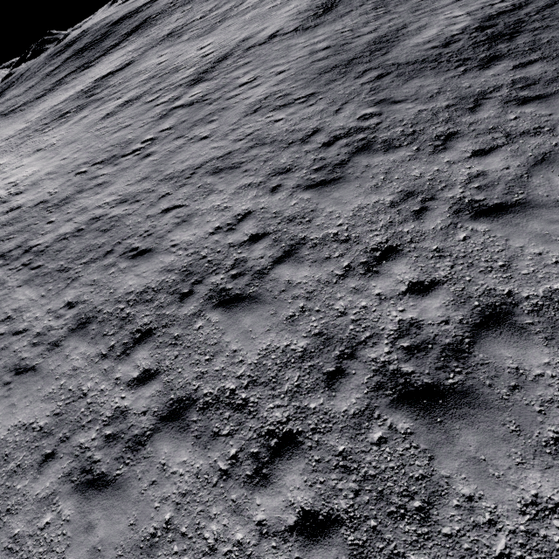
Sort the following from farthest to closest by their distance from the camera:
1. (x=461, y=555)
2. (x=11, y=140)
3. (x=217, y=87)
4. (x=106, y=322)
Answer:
(x=11, y=140) → (x=217, y=87) → (x=106, y=322) → (x=461, y=555)

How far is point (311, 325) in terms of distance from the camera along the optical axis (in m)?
5.47

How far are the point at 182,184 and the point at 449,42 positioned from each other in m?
11.1

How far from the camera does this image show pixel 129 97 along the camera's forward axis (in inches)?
873

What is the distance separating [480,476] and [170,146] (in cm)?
1494

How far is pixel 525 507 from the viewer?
333cm

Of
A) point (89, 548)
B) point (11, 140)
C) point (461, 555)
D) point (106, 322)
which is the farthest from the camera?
point (11, 140)

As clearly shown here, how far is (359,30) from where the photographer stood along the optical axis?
1362 cm

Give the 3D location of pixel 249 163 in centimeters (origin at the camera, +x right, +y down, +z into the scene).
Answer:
(-105, -402, 971)

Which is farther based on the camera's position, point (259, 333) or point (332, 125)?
point (332, 125)

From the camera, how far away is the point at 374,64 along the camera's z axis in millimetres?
11055

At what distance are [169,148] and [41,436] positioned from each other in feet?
38.5

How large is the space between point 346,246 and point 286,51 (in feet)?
49.1

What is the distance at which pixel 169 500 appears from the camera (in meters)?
4.49

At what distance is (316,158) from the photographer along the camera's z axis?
8602 millimetres

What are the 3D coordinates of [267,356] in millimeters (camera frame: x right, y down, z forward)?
(-226, 1484, 5367)

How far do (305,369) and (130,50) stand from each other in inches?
1971

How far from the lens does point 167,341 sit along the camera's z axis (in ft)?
20.8

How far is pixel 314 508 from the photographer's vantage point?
3.91 meters

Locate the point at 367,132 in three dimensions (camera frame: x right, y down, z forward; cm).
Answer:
(268, -450, 854)

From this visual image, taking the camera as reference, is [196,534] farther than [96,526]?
No

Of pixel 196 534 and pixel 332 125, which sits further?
pixel 332 125

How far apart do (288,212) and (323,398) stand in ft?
15.8
